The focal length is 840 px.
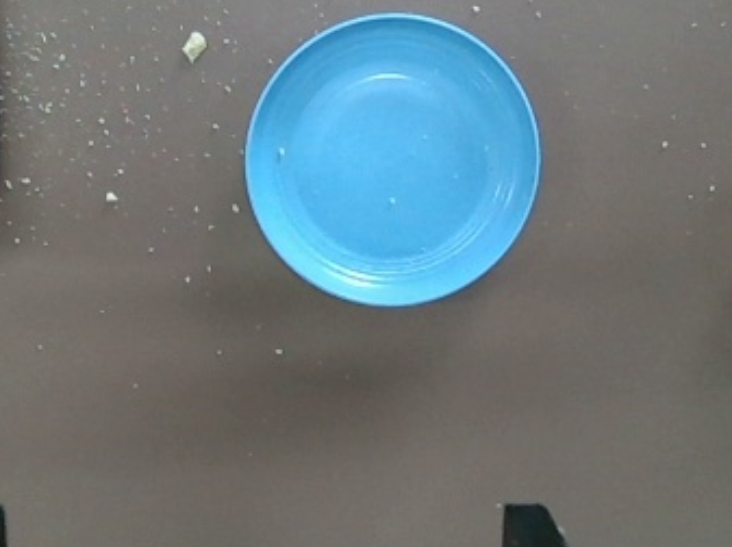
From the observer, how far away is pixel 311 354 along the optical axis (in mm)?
621

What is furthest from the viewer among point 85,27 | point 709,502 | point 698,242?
point 709,502

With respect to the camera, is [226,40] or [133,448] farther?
[133,448]

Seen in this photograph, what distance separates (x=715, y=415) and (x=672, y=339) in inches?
2.70

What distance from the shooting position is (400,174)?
0.584 m

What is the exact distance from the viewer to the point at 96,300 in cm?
60.4

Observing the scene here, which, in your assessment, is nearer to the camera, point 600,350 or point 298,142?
point 298,142

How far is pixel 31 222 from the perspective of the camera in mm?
587

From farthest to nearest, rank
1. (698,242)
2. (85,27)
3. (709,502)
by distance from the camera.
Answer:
(709,502)
(698,242)
(85,27)

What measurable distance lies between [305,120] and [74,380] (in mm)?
258

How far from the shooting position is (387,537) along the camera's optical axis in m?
0.659

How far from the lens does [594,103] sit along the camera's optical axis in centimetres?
58.4

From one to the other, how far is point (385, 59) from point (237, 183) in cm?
13.4

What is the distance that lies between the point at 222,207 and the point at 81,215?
0.333ft

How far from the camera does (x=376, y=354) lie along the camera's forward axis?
2.043ft

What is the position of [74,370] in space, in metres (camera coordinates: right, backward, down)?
(-0.216, -0.616, 0.071)

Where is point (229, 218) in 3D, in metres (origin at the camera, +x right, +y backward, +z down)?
(-0.098, -0.593, -0.040)

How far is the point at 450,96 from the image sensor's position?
1.869 feet

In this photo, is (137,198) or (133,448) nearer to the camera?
(137,198)

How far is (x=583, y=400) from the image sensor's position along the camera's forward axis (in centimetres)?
63.7

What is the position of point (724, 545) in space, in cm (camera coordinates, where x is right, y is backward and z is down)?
(27.0, -67.0, 20.5)

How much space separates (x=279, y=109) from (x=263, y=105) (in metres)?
0.013

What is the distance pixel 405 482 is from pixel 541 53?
0.329 m
